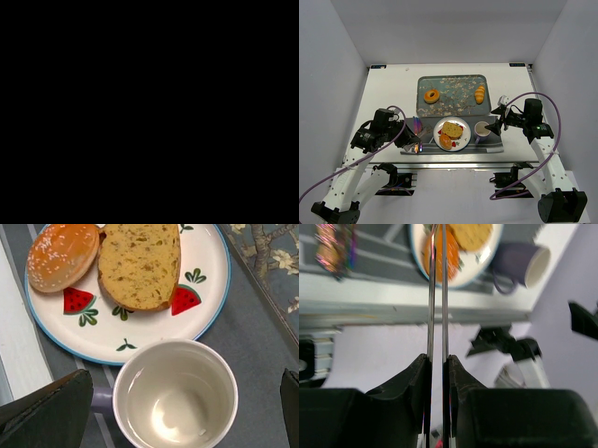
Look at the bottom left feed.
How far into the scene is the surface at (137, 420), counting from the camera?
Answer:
approx. 0.279m
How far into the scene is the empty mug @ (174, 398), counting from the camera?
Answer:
approx. 0.326m
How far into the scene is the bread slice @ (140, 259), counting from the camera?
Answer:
approx. 0.352m
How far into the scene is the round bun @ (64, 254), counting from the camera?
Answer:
approx. 0.351m
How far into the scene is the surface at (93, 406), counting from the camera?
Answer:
approx. 0.254m
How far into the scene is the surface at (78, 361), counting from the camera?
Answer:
approx. 0.351m
